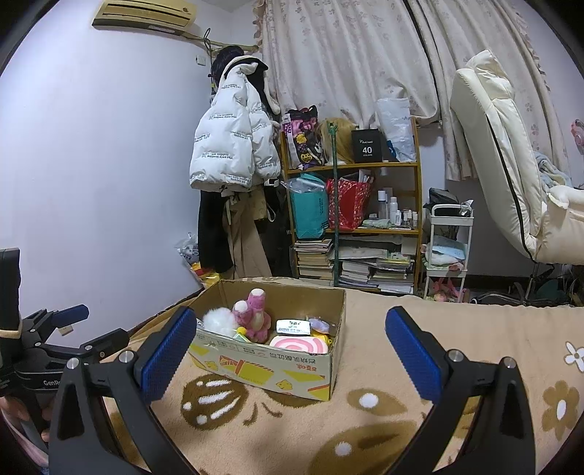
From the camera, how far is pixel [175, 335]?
3.3 inches
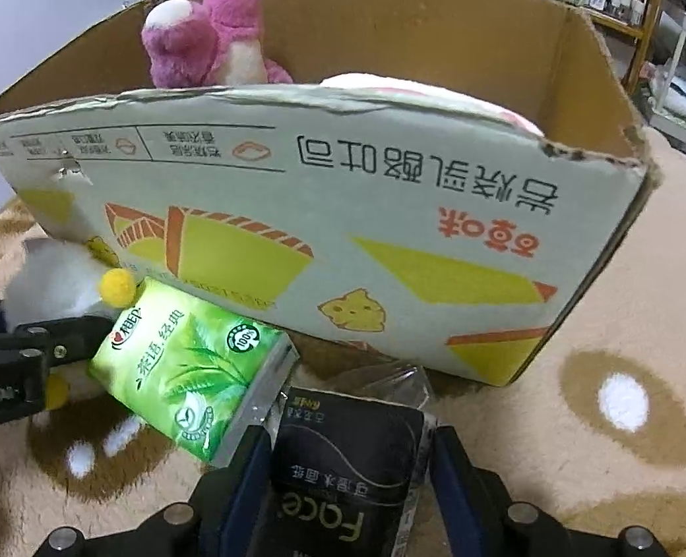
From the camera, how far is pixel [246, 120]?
3.3 inches
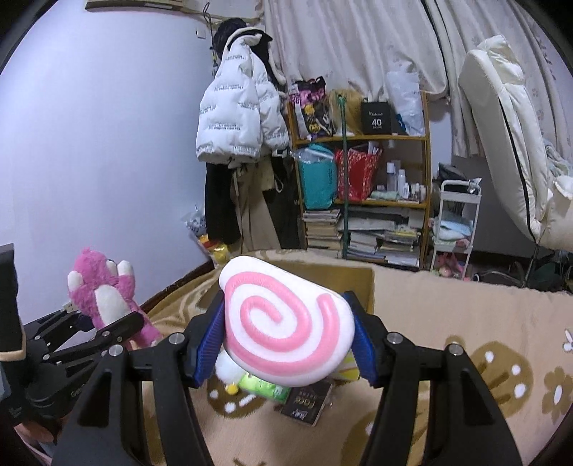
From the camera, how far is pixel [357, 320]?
3.5 inches
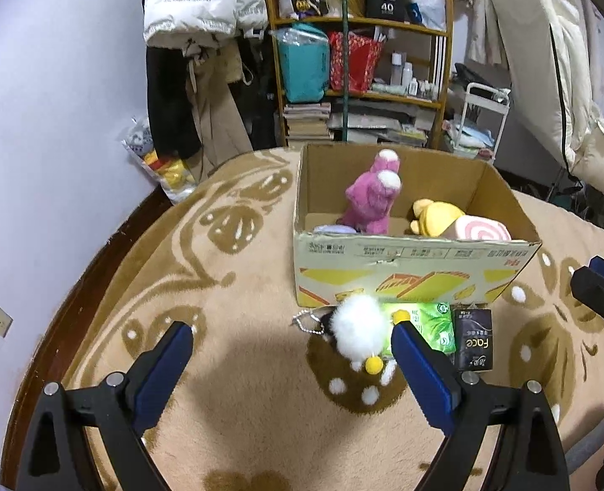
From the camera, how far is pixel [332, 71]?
33.3 inches
